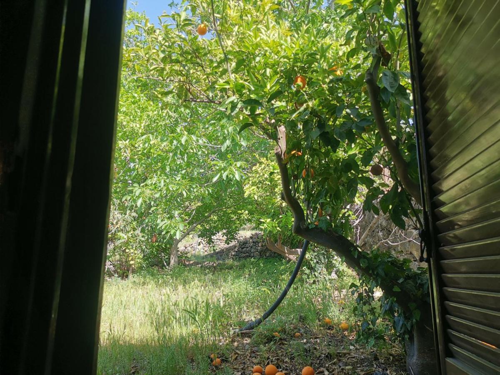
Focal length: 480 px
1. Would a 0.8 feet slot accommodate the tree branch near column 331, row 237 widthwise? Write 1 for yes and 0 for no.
1
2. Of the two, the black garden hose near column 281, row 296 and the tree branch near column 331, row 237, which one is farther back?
black garden hose
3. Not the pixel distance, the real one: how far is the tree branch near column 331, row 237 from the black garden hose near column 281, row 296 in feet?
2.8
